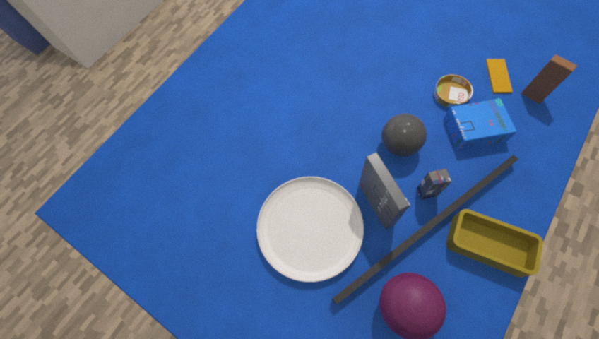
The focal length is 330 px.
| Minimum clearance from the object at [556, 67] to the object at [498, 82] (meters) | 0.013 m |
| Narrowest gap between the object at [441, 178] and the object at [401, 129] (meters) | 0.037 m |
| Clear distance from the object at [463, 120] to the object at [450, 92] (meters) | 0.011 m |
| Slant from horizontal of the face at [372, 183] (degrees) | 90 deg |
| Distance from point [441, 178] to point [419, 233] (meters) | 0.071 m |
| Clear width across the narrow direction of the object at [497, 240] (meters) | 0.039 m |
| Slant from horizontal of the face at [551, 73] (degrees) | 90 deg |
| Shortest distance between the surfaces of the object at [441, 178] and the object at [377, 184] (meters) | 0.048 m |
